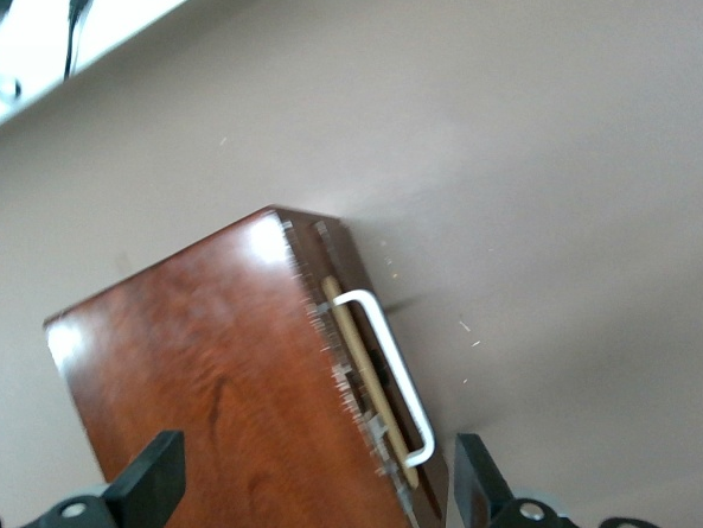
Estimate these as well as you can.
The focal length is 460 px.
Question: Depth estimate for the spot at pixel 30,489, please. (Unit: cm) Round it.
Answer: about 71 cm

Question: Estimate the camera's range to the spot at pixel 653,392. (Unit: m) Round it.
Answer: about 0.50 m

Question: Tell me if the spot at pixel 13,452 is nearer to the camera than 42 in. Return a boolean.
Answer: true

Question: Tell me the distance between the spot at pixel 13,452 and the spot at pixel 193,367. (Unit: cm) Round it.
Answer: about 55 cm

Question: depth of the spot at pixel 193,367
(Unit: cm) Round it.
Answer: about 39 cm

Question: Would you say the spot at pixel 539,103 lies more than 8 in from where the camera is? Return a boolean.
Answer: true

